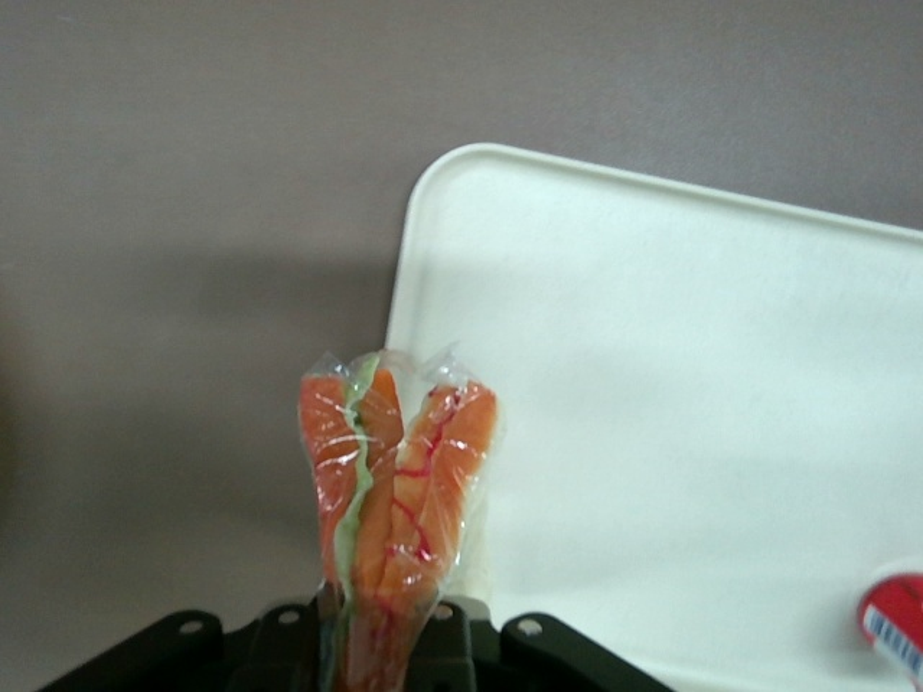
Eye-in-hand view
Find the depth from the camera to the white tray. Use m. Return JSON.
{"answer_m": 0.289}

